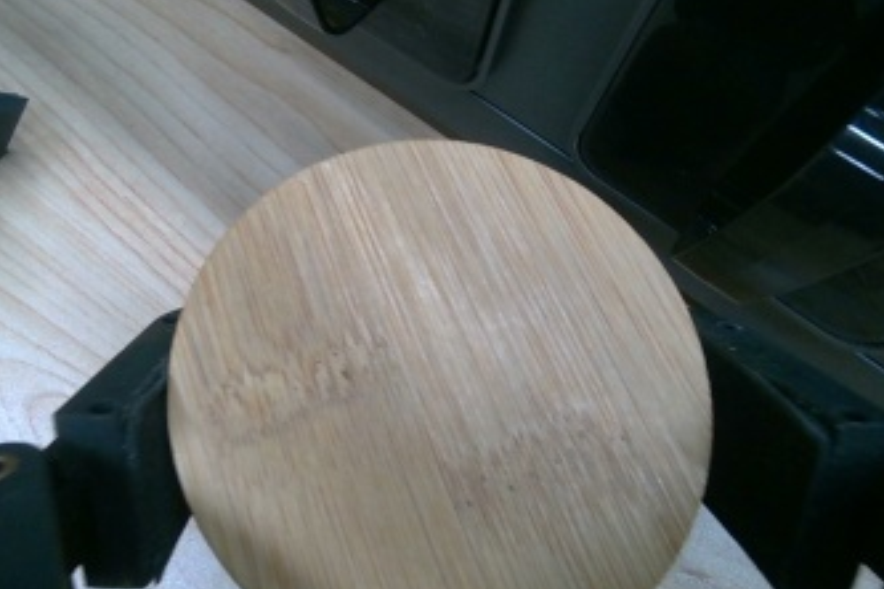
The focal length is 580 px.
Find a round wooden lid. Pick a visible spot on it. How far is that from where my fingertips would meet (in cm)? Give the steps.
Where the fingertips would meet: at (432, 329), depth ≈ 11.2 cm
Round wooden lid: at (439, 407), depth ≈ 7.1 cm
Ahead = object depth − fingertip depth = 7.1 − 11.2 = -4.1 cm
Right of the fingertips ≈ -0.2 cm
Down from the fingertips ≈ 0.7 cm
Total distance = √(ahead² + right² + down²) = √((-4.1)² + (-0.2)² + 0.7²) = 4.2 cm
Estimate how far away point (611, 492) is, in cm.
6.9
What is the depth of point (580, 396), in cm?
7.1
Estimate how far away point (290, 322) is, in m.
0.074
